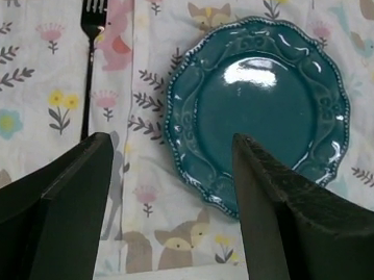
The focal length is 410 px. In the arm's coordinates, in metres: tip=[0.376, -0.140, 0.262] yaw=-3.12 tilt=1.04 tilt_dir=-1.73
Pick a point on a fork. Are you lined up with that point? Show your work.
Fork: pixel (92, 49)
Where the gripper would land if lowered vertically: (107, 145)
Error right in the picture ≈ -0.016 m
Error up in the picture ≈ 0.091 m
Picture right, in the arm's axes = (cos(yaw), sin(yaw)) = (cos(-3.12), sin(-3.12)) = (-1.000, -0.022)
Picture up, in the arm's axes = (-sin(yaw), cos(yaw)) = (0.022, -1.000)
Move = error right × picture right + error up × picture up = -0.016 × (-1.000, -0.022) + 0.091 × (0.022, -1.000) = (0.018, -0.091) m
New position = tip + move = (0.376, -0.140) + (0.018, -0.091) = (0.394, -0.231) m
Distance to move = √(0.018² + (-0.091)²) = 0.093 m
Lined up (within 0.02 m)? 0.093 ≥ 0.02, so no
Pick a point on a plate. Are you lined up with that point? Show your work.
Plate: pixel (258, 113)
Where the gripper would land if lowered vertically: (107, 145)
Error right in the picture ≈ 0.155 m
Error up in the picture ≈ 0.032 m
Picture right, in the arm's axes = (cos(yaw), sin(yaw)) = (cos(-3.12), sin(-3.12)) = (-1.000, -0.022)
Picture up, in the arm's axes = (-sin(yaw), cos(yaw)) = (0.022, -1.000)
Move = error right × picture right + error up × picture up = 0.155 × (-1.000, -0.022) + 0.032 × (0.022, -1.000) = (-0.154, -0.035) m
New position = tip + move = (0.376, -0.140) + (-0.154, -0.035) = (0.222, -0.175) m
Distance to move = √((-0.154)² + (-0.035)²) = 0.158 m
Lined up (within 0.02 m)? 0.158 ≥ 0.02, so no
